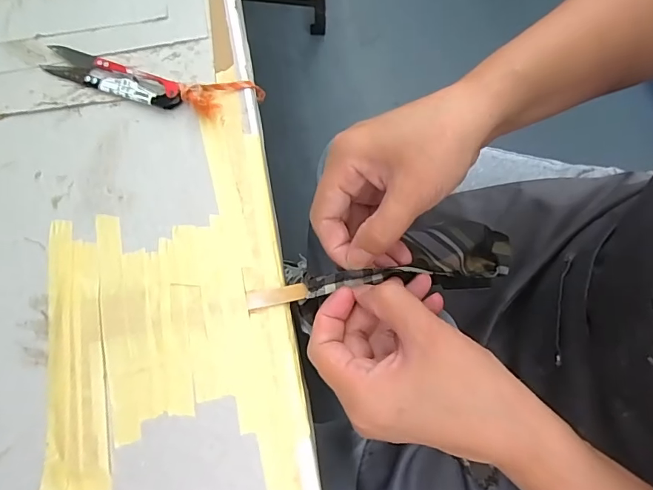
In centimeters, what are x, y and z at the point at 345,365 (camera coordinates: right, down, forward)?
(0.9, 6.1, 22.3)

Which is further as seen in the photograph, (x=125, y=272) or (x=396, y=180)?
(x=125, y=272)

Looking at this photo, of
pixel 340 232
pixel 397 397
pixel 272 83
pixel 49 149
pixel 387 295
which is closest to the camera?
pixel 397 397

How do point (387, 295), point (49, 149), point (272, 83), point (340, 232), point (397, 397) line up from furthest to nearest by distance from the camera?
point (272, 83)
point (49, 149)
point (340, 232)
point (387, 295)
point (397, 397)

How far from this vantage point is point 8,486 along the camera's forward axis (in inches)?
8.95

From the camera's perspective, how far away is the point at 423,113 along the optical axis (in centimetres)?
23.2

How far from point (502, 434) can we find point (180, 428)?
0.16 metres

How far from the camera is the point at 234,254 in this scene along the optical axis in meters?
0.27

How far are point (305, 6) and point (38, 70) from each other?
97.7cm

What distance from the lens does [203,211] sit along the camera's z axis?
10.82 inches

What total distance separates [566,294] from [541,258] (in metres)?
0.07

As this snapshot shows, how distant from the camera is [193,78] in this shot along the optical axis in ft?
1.00

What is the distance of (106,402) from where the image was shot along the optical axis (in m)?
0.24

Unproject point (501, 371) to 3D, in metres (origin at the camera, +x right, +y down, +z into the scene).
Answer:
(0.083, 0.060, 0.211)

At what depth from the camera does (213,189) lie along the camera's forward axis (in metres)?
0.28

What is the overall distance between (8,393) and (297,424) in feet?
0.52

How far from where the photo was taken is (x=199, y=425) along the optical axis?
0.24m

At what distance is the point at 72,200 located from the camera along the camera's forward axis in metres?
0.28

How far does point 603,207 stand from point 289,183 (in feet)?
2.29

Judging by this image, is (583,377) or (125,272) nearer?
(125,272)

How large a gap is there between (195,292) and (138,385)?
58 mm

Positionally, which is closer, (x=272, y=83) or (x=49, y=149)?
(x=49, y=149)

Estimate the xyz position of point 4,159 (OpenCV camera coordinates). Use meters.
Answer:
(-0.210, -0.056, 0.288)
